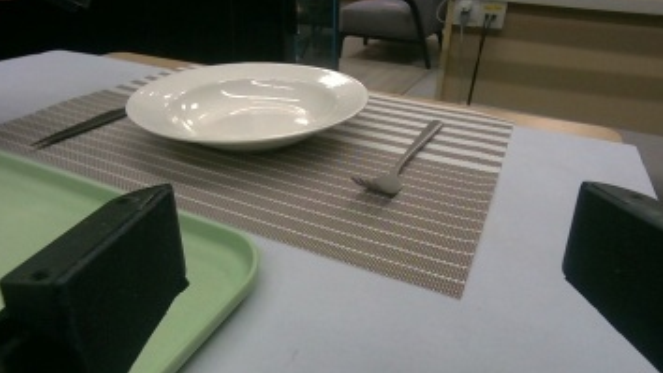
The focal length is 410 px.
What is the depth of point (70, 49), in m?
1.053
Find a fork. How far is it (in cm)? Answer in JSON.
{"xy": [386, 184], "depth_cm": 30.7}
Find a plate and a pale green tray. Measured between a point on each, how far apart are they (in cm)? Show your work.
Plate: pixel (244, 105), depth: about 42.3 cm
Pale green tray: pixel (17, 201), depth: about 27.5 cm
Gap in the image plane: about 15.6 cm
Depth gap = 42.3 - 27.5 = 14.8 cm
Distance = sqrt(gap in the image plane^2 + depth gap^2) = sqrt(15.6^2 + 14.8^2) = 21.5 cm
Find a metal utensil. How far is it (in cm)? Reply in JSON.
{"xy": [115, 115], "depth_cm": 41.5}
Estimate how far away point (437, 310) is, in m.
0.208
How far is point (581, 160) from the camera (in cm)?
35.5
